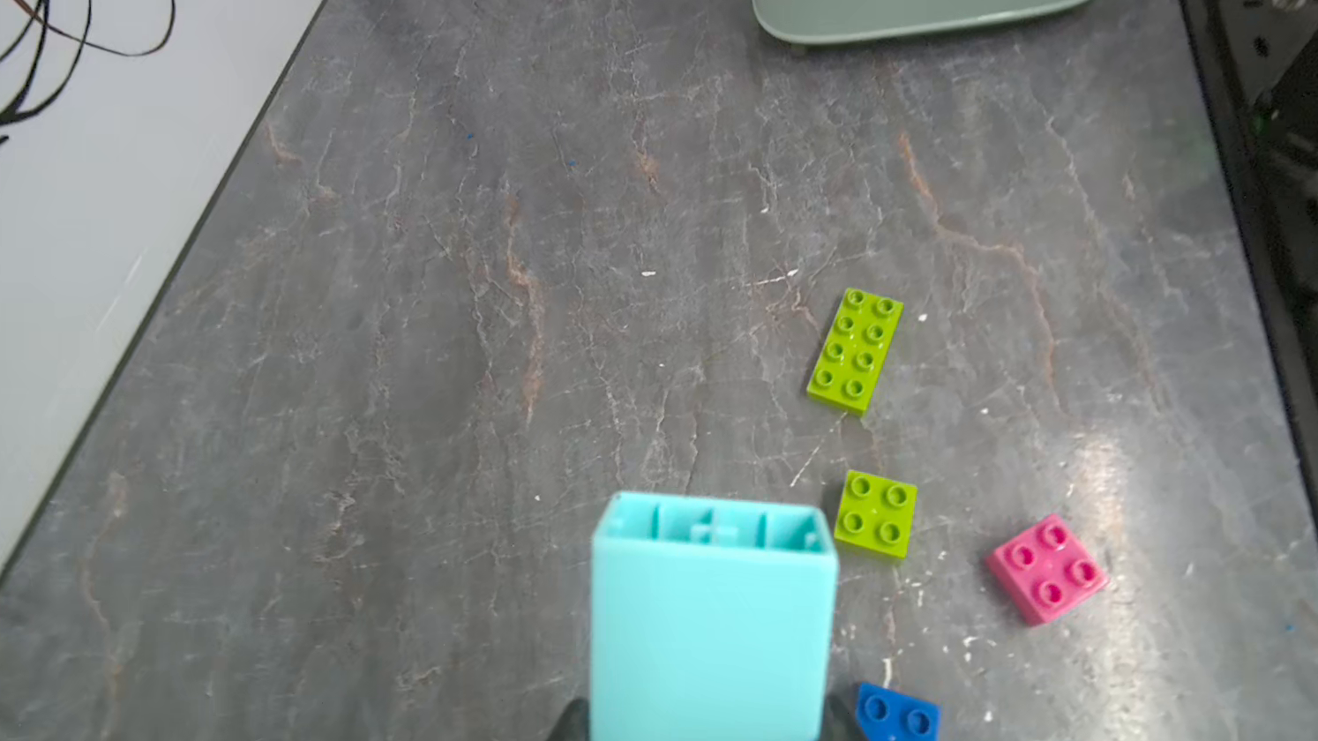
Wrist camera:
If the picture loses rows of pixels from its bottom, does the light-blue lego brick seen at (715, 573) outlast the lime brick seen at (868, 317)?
No.
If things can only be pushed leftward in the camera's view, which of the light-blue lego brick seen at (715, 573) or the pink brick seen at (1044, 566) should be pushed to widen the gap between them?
The light-blue lego brick.
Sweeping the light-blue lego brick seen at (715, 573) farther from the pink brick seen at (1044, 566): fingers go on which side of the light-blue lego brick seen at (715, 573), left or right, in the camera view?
Right.
